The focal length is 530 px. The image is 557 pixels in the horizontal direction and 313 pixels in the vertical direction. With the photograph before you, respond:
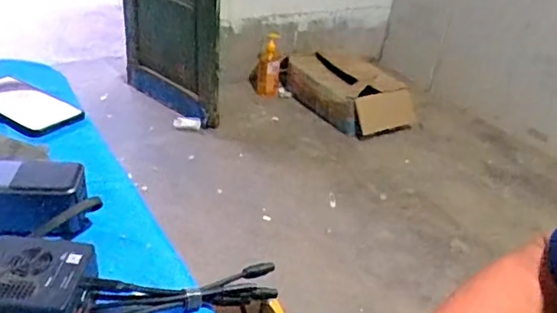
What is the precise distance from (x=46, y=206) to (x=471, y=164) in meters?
1.579

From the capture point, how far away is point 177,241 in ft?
4.656

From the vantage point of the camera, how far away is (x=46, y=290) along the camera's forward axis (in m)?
0.367

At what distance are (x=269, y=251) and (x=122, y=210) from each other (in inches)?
37.03

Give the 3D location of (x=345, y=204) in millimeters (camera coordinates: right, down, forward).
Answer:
(198, 143, 1570)

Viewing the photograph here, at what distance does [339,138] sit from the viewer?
1886 millimetres

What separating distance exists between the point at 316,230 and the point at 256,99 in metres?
0.792

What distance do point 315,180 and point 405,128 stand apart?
1.784 feet

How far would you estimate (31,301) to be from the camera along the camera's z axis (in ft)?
1.179

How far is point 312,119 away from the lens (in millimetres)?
2004

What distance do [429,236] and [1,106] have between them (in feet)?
3.616

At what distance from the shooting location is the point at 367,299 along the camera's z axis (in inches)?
51.32

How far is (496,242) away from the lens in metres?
1.529

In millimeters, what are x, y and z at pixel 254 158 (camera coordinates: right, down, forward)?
(-77, 8, 1741)

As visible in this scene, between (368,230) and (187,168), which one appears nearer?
(368,230)

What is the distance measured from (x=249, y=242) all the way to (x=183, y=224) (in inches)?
7.52

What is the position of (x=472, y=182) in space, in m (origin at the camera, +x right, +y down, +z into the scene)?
(0.616, 0.084, 1.713)

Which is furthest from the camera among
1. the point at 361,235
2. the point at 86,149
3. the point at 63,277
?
the point at 361,235

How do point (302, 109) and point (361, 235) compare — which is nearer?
point (361, 235)

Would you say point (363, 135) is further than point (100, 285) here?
Yes

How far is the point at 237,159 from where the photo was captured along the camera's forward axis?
1.744 m

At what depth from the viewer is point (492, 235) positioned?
1.541m

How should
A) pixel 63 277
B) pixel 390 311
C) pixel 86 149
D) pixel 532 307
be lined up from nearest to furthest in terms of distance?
pixel 532 307, pixel 63 277, pixel 86 149, pixel 390 311
